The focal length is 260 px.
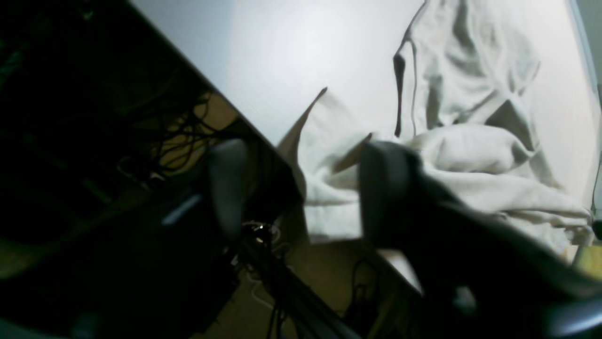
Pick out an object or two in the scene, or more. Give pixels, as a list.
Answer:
- t-shirt [470, 155]

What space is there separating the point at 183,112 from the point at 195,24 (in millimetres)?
711

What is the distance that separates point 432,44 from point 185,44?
25.7 cm

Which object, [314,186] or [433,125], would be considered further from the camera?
[433,125]

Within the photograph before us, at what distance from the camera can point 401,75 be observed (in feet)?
0.88

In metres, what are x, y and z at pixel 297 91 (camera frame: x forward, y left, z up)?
(0.213, 0.007, 0.067)

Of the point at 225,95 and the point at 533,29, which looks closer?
the point at 225,95

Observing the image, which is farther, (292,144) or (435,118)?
(435,118)

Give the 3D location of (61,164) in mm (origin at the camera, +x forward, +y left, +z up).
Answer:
(659, 638, 20)

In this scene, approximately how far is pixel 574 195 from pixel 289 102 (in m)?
0.72

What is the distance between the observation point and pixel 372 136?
0.824 feet

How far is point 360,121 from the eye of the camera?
245 millimetres

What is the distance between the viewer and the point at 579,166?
1.857ft

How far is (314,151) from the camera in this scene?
0.687 feet

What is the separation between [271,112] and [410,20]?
0.19m

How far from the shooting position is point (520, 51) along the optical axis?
1.260 ft

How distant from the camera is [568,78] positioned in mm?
487

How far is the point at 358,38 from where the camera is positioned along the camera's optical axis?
0.24m
